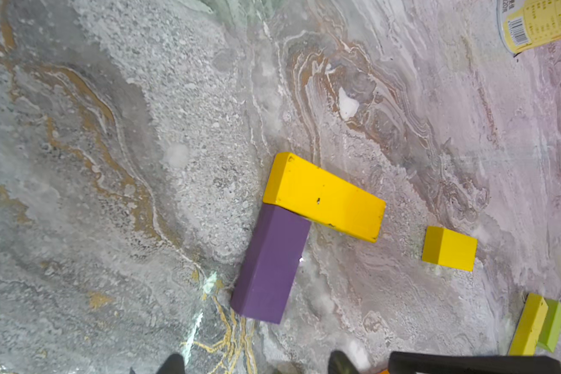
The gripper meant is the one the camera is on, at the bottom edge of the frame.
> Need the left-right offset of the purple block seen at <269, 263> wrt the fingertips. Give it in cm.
0.7 right
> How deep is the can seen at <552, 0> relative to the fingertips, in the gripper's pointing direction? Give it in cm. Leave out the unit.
24.8
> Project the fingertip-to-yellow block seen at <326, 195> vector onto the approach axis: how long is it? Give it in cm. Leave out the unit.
9.9
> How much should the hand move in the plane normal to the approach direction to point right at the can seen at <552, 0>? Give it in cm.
26.9 right; 12.5 up
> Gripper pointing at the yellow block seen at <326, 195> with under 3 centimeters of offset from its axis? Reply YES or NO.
NO
